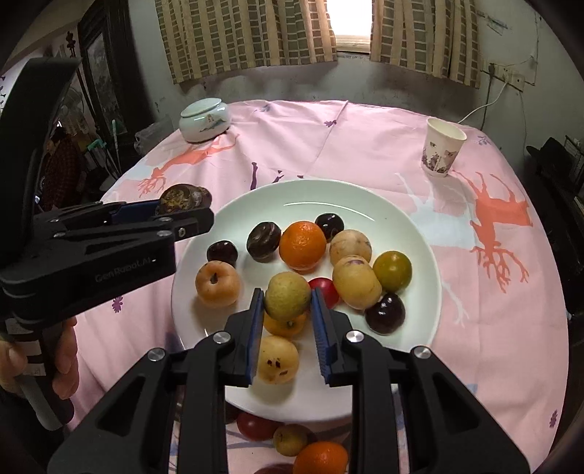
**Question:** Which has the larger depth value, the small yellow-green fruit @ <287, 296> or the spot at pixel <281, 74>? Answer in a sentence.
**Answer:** Of the small yellow-green fruit @ <287, 296> and the spot at pixel <281, 74>, the one sitting further away is the spot at pixel <281, 74>.

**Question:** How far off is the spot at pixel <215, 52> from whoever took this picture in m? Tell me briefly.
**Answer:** The spot at pixel <215, 52> sits 0.810 m from the camera.

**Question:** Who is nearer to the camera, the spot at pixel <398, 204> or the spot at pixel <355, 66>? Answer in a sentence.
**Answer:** Comparing the spot at pixel <398, 204> with the spot at pixel <355, 66>, the nearer to the camera is the spot at pixel <398, 204>.

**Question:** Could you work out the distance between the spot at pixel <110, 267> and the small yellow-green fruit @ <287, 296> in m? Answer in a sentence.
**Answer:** The small yellow-green fruit @ <287, 296> lies at a distance from the spot at pixel <110, 267> of about 0.083 m.

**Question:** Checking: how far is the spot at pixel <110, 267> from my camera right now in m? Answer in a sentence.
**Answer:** From where the picture was taken, the spot at pixel <110, 267> is about 0.062 m away.

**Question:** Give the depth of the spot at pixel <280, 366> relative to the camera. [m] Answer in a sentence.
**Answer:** The spot at pixel <280, 366> is at a depth of 0.139 m.

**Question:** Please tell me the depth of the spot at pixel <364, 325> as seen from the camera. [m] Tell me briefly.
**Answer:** The depth of the spot at pixel <364, 325> is 0.181 m.

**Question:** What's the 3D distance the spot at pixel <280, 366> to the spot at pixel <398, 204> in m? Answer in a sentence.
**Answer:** The spot at pixel <280, 366> and the spot at pixel <398, 204> sit about 0.243 m from each other.

